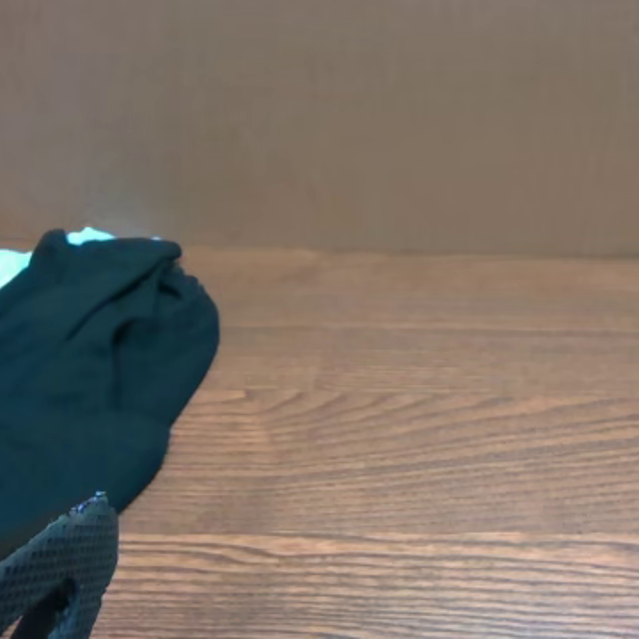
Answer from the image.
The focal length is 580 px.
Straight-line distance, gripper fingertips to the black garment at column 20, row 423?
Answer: roughly 313 millimeters
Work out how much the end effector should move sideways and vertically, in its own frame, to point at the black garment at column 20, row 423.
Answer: 212 millimeters left and 123 millimeters down
